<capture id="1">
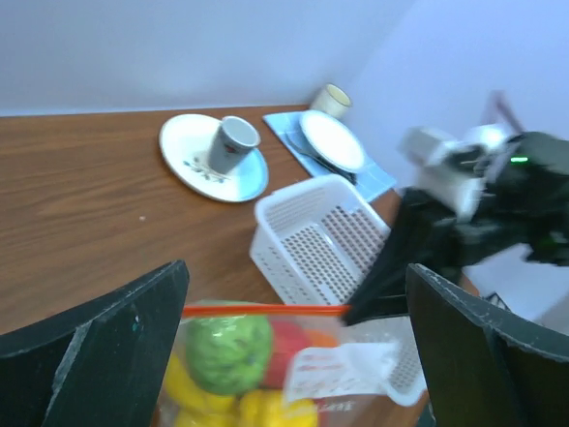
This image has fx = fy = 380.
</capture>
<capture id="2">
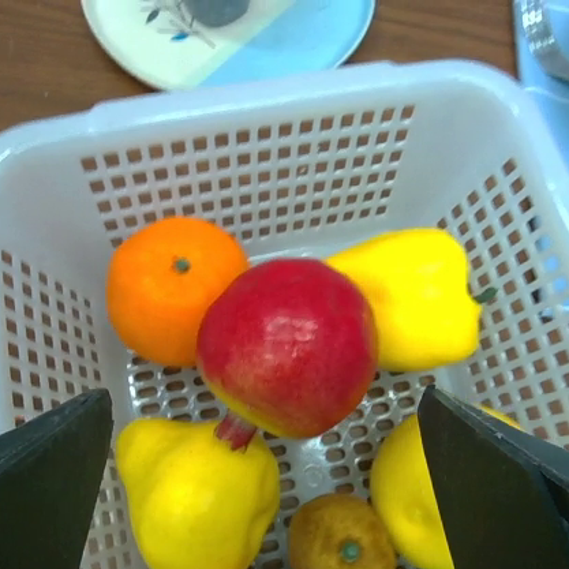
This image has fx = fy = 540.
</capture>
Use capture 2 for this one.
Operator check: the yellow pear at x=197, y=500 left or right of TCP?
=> In the photo, the yellow pear at x=197, y=500 is found to the left of the gripper.
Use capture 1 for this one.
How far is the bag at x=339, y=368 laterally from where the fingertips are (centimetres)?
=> Measured sideways from the fingers, the position of the bag at x=339, y=368 is 2.9 centimeters to the right.
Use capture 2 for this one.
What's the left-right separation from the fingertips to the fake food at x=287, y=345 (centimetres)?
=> The TCP must translate sideways to align with the fake food at x=287, y=345, by 0.7 centimeters to the right.
